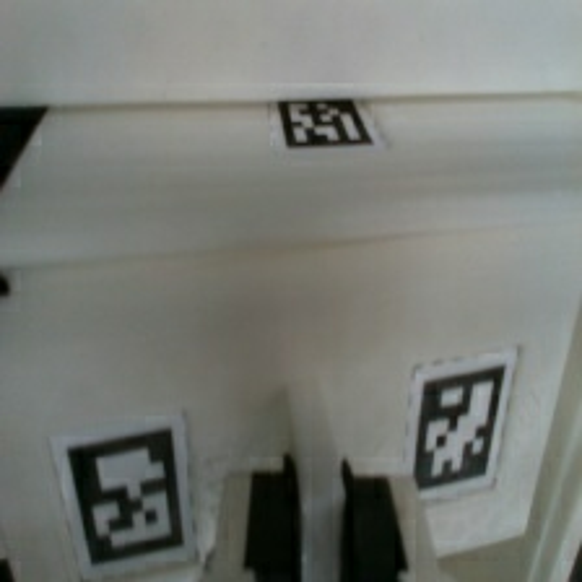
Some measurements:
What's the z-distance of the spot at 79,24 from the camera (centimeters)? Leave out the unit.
8.6

